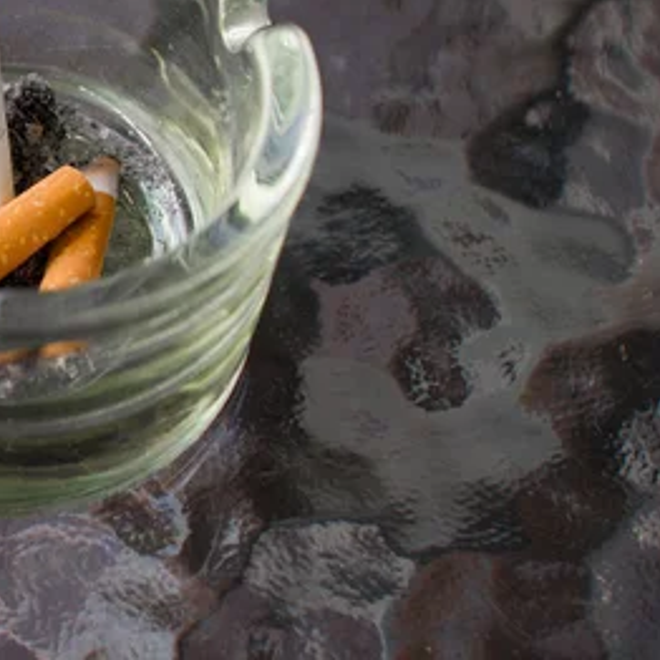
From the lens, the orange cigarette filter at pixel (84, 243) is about 13.8 in away.
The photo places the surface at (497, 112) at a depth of 16.0 in.
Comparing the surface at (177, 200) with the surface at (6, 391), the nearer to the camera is the surface at (6, 391).
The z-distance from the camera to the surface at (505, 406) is 14.5 in.
